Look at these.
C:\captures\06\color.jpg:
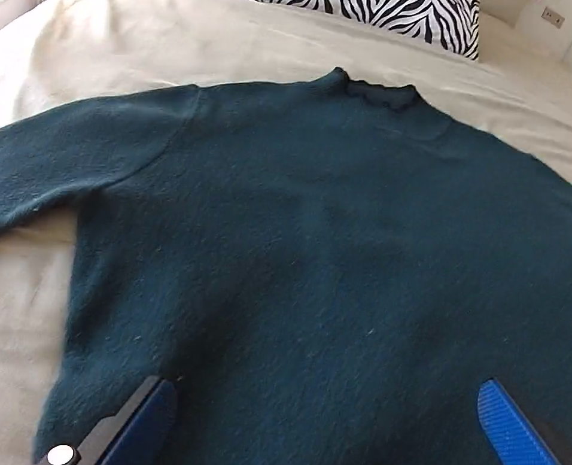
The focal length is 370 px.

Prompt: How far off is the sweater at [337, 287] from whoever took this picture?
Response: Approximately 21.2 cm

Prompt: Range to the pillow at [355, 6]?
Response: Approximately 67.6 cm

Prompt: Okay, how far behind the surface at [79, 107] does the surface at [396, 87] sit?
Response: Approximately 16.7 cm

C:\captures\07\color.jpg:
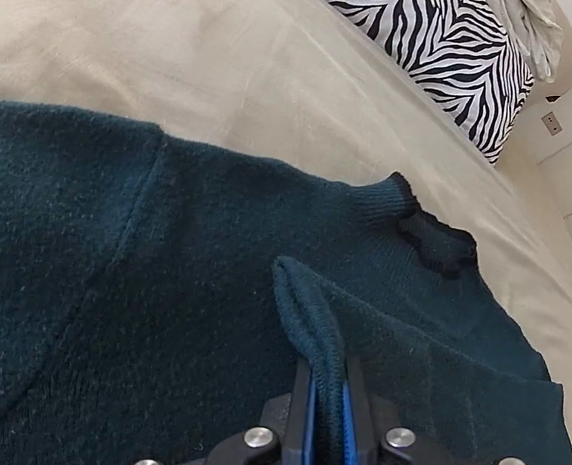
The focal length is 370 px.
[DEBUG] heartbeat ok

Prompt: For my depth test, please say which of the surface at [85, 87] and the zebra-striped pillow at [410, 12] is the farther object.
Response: The zebra-striped pillow at [410, 12]

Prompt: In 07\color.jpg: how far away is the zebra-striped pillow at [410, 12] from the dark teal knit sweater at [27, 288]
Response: Approximately 64.0 cm

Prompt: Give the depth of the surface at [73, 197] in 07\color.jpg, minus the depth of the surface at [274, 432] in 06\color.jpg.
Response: -4.1 cm

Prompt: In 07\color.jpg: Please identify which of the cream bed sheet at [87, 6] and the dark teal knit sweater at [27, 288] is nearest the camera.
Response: The dark teal knit sweater

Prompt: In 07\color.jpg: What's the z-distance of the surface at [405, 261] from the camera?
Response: Approximately 22.6 cm

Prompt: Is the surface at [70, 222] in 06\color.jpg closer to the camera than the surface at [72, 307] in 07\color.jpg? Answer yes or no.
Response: No

